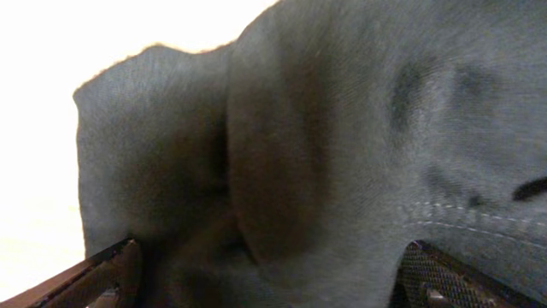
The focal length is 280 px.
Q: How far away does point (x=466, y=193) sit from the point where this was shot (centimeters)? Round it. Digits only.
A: 9
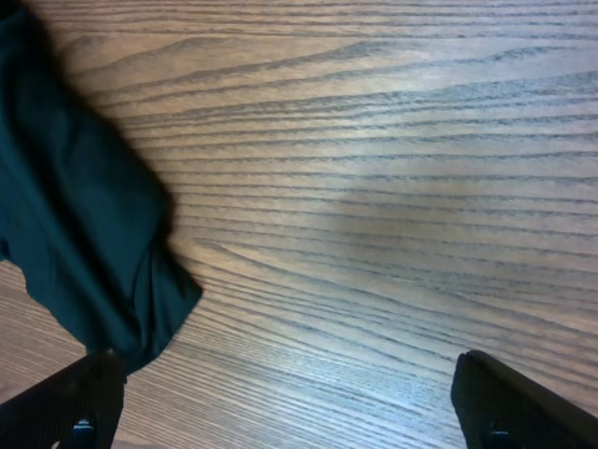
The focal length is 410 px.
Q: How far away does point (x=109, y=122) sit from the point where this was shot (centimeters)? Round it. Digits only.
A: 26
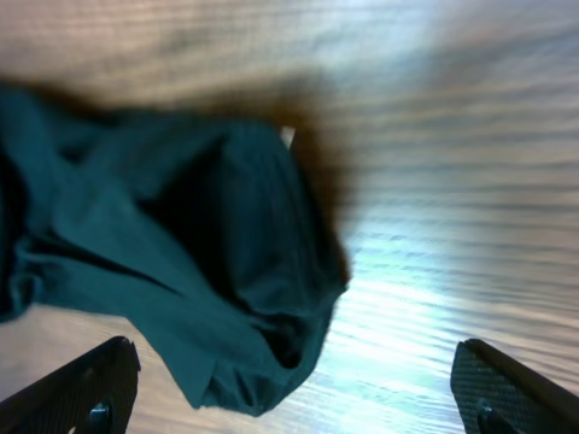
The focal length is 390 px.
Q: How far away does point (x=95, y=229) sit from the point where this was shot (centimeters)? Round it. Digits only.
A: 19
